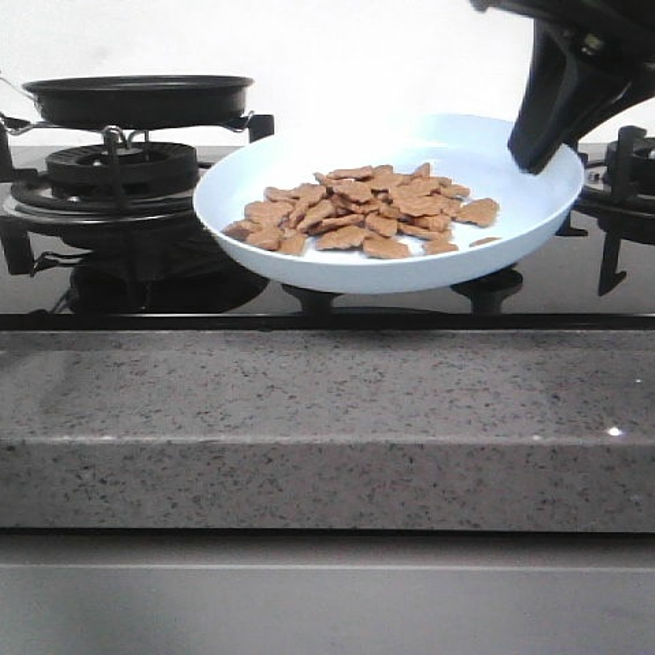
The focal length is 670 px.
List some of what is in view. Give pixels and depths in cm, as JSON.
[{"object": "brown meat slices pile", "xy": [396, 212], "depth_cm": 30.2}]
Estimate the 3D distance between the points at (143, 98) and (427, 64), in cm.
39.3
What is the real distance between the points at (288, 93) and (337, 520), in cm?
62.8
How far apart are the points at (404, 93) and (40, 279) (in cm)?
51.7
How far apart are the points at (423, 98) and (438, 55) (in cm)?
4.9
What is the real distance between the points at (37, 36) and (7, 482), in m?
0.687
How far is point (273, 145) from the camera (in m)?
0.382
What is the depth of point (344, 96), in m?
0.767
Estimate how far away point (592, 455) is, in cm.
23.3
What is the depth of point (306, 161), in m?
0.392
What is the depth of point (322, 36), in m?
0.746
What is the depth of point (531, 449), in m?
0.232
